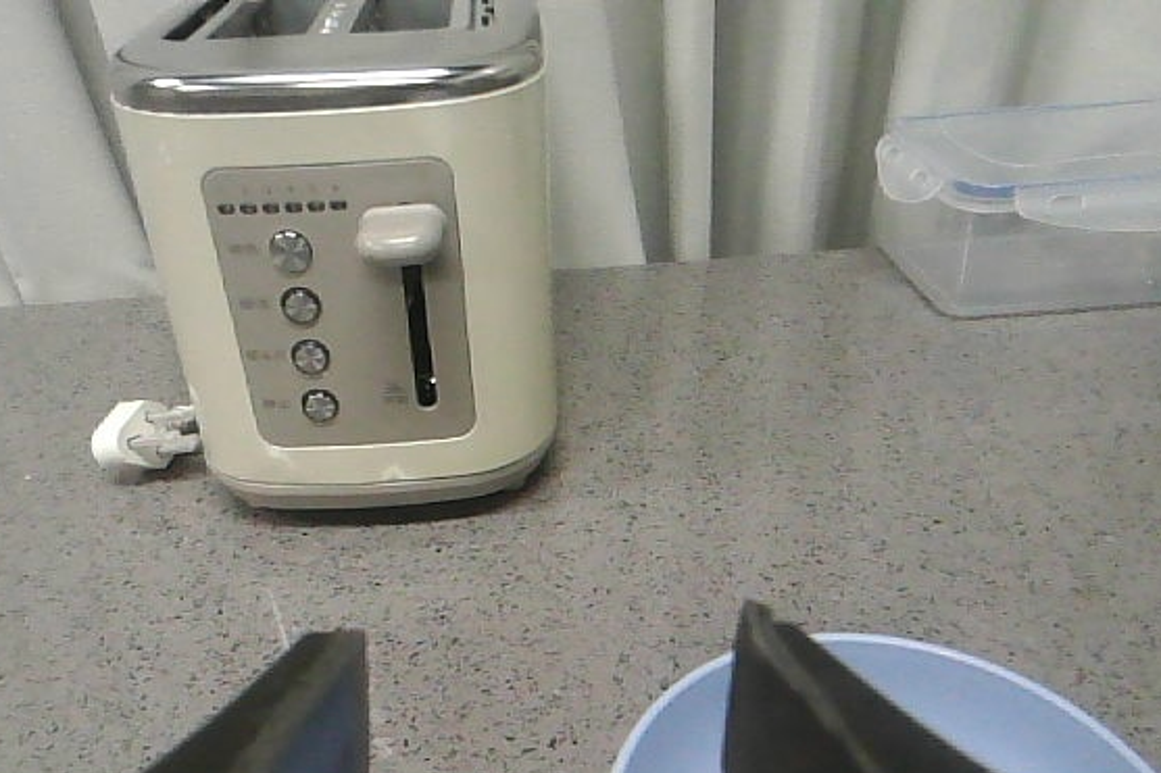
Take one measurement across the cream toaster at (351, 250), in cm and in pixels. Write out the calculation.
Actual size ≈ 13.9 cm
Edges: (155, 258), (547, 243)
Apparent size = sqrt((547 - 155)^2 + (258 - 243)^2) = 392 px
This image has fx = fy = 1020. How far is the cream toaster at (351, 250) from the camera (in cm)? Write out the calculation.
Distance from the camera = focal length * actual size / apparent size = 1020 * 13.9 / 392 = 36.2 cm
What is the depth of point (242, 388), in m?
0.385
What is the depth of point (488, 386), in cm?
39.1
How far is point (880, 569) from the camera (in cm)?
39.1
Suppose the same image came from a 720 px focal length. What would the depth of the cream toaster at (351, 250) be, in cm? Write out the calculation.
Distance from the camera = focal length * actual size / apparent size = 720 * 13.9 / 392 = 25.5 cm
